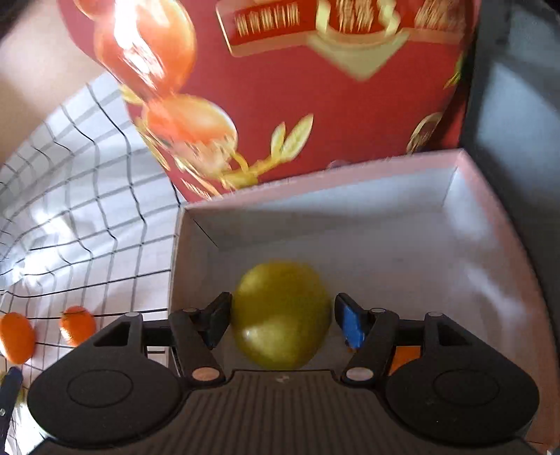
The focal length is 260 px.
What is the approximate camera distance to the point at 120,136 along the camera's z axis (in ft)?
0.792

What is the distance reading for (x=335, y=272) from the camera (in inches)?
7.48

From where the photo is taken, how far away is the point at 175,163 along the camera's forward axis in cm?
19.7

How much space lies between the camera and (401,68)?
98 mm

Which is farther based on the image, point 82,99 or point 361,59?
point 82,99

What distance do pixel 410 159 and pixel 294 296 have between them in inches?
4.29

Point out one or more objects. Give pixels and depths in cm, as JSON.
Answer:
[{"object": "red bag", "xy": [315, 104], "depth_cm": 12.1}, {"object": "pale box", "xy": [490, 224], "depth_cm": 12.5}, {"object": "yellow-green pear", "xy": [281, 315], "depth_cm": 10.6}]

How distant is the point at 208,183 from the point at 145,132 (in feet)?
0.227

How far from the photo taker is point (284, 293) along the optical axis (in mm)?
110

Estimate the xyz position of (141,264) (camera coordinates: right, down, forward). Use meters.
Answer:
(-0.147, 0.031, 0.244)

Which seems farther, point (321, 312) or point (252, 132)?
point (252, 132)

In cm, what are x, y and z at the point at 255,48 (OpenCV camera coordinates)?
(-1.2, -8.6, 9.8)

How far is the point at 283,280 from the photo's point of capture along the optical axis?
113 mm

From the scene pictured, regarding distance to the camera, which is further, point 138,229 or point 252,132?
point 138,229

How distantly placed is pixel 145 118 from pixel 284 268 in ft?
0.486

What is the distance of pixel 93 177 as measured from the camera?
0.240m

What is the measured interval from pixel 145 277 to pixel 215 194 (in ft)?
0.382

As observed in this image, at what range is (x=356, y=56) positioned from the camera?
0.316 feet
